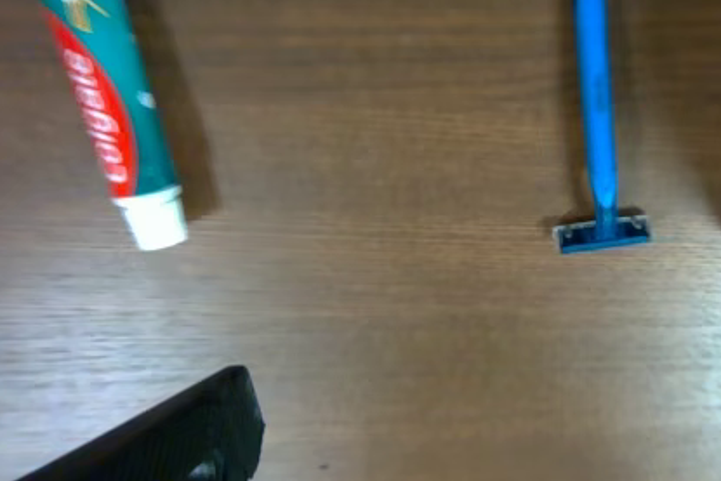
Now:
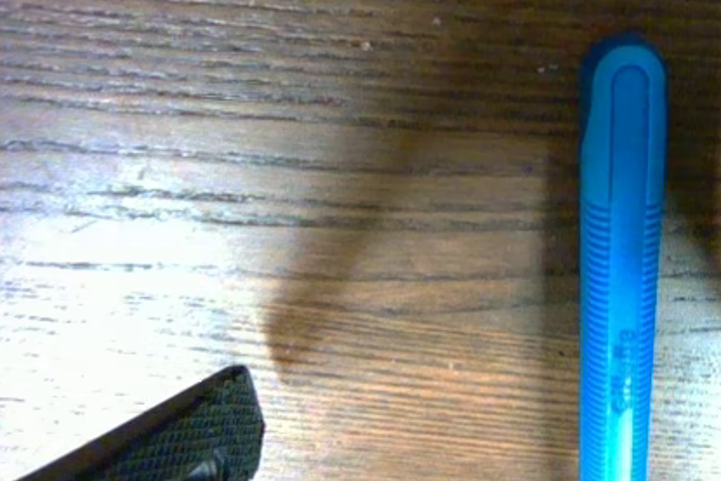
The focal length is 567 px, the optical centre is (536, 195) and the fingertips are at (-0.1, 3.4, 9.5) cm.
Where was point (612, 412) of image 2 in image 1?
[598, 115]
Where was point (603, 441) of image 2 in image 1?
[596, 131]
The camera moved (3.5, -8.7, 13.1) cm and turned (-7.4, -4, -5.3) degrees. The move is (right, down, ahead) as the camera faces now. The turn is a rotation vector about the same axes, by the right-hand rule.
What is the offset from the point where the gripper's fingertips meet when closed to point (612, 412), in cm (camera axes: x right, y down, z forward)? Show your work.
Same point in image 1: (598, 115)
Lens distortion: small
Corrected for the turn = (598, 115) rotated by (7.4, 4, 5.3) degrees = (652, 46)
Shift in y = 46 - 412 = -366 px
Pixels from centre = 46 - 195 = -149 px
Depth = (focal length × move down - pixels from centre × move ahead) / shift = (567 × (-8.7) - (-149) × 13.1) / (-366) = (-4932.9 - (-1951.9)) / (-366) = -2981 / (-366) = 8.1 cm
Right of the camera = (x - centre x) × depth / focal length = (612 - 536) × 8.1 / 567 = 1.1 cm
Down from the camera = (y - centre y) × depth / focal length = (412 - 195) × 8.1 / 567 = 3.1 cm
Offset = (right, down, depth) - fingertips = (1.1, 3.1, 8.1) - (-0.1, 3.4, 9.5) = (1.2, -0.3, -1.4) cm
Between the fingers? yes
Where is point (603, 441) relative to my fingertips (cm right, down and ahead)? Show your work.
Same point in image 1: (596, 131)
Lens distortion: small
Corrected for the turn = (596, 131) rotated by (7.4, 4, 5.3) degrees = (648, 62)
Shift in y = 62 - 441 = -379 px
Pixels from centre = 62 - 195 = -133 px
Depth = (focal length × move down - pixels from centre × move ahead) / shift = (567 × (-8.7) - (-133) × 13.1) / (-379) = (-4932.9 - (-1742.3)) / (-379) = -3190.6 / (-379) = 8.4 cm
Right of the camera = (x - centre x) × depth / focal length = (603 - 536) × 8.4 / 567 = 1.0 cm
Down from the camera = (y - centre y) × depth / focal length = (441 - 195) × 8.4 / 567 = 3.6 cm
Offset = (right, down, depth) - fingertips = (1.0, 3.6, 8.4) - (-0.1, 3.4, 9.5) = (1.1, 0.2, -1.1) cm
Between the fingers? yes
